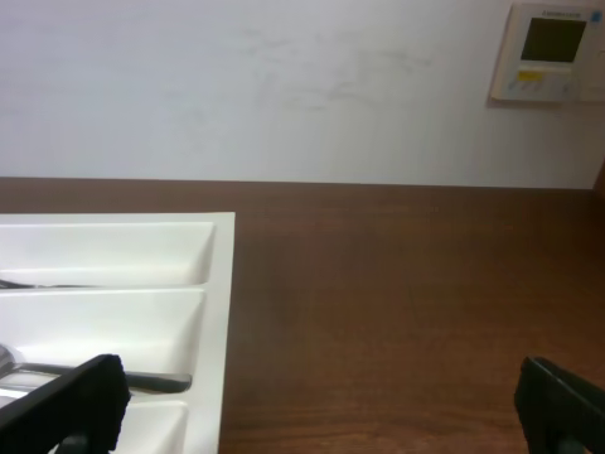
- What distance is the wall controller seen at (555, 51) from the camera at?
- I'd say 545 mm.
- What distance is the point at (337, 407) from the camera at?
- I'd say 286 mm.
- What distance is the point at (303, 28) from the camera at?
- I'd say 529 mm.
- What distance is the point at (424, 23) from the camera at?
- I'd say 532 mm.
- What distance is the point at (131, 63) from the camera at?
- I'd say 536 mm.
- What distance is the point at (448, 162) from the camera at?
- I'd say 631 mm.
